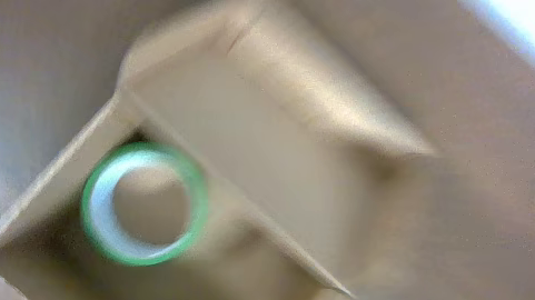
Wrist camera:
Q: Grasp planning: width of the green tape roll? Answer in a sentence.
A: The width of the green tape roll is 10.7 centimetres.
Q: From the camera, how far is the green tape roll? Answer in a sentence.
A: Seen from the camera, the green tape roll lies at a depth of 29.6 centimetres.
